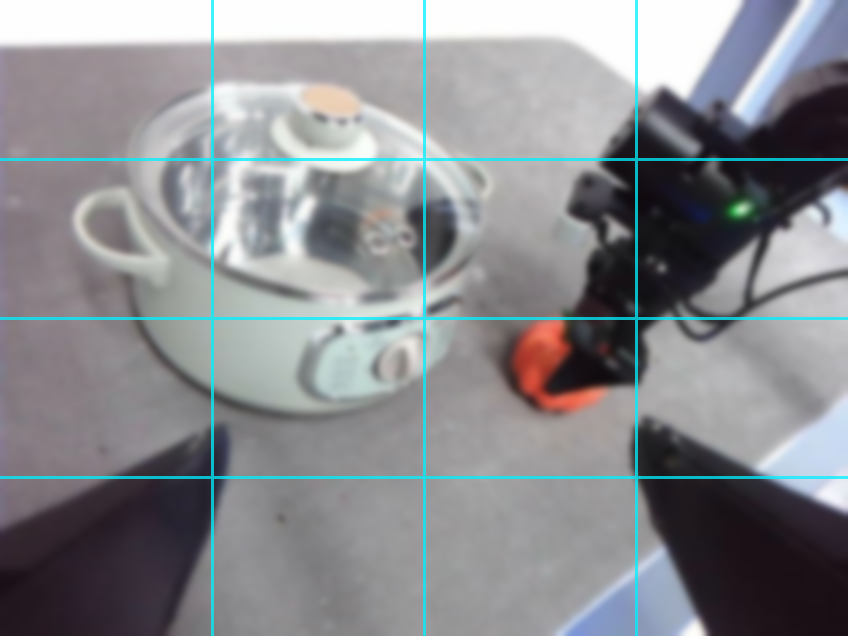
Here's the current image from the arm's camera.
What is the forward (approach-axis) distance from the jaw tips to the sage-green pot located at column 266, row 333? 8.7 inches.
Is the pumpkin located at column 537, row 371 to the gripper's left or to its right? Right.
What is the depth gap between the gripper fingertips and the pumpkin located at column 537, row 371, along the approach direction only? 12.8 inches.
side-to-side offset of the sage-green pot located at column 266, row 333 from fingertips 3.9 inches left.
